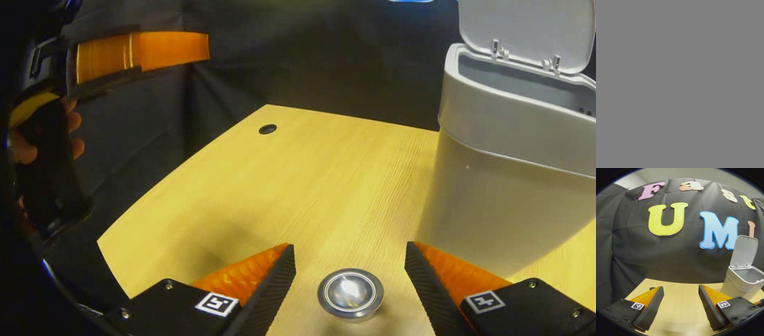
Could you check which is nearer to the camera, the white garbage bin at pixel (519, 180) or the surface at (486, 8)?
the white garbage bin at pixel (519, 180)
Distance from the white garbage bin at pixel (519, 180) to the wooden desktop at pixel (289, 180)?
38.5 centimetres
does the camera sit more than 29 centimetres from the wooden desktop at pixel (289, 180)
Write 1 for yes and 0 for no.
1
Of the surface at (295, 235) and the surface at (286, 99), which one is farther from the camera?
the surface at (286, 99)
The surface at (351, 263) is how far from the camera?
29.0 centimetres
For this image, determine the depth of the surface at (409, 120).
49.7 centimetres
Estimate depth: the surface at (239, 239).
36.2 centimetres
